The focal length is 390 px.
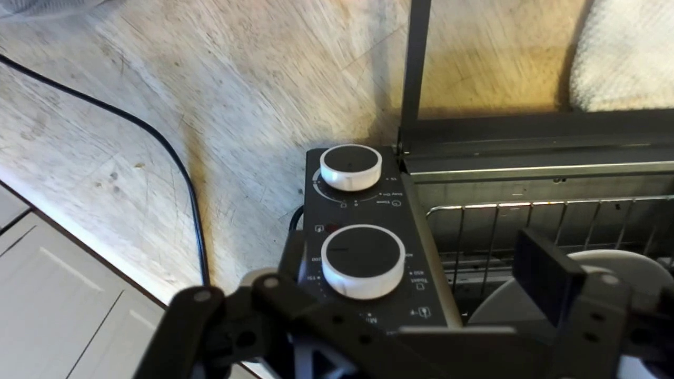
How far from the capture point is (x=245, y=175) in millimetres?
336

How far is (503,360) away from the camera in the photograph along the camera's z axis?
0.284ft

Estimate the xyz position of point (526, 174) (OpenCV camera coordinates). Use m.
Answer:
(0.144, -0.014, 0.298)

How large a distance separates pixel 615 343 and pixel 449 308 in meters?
0.10

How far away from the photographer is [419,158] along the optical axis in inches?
11.88

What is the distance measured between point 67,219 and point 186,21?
0.700 feet

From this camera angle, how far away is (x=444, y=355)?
0.09m

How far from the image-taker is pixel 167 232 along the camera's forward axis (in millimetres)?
360

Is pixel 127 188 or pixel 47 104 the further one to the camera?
pixel 127 188

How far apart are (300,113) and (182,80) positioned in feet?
0.30

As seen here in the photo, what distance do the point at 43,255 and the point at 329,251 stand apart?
1409 mm

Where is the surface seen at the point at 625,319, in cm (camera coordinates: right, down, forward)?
(6.8, 3.0, 9.1)

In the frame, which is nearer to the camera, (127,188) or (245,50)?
(245,50)

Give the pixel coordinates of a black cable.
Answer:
[163, 143]

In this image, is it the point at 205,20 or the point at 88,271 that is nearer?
the point at 205,20

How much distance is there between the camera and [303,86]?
0.989 ft

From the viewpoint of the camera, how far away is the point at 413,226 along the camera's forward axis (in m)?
0.23

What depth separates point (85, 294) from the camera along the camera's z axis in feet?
4.12
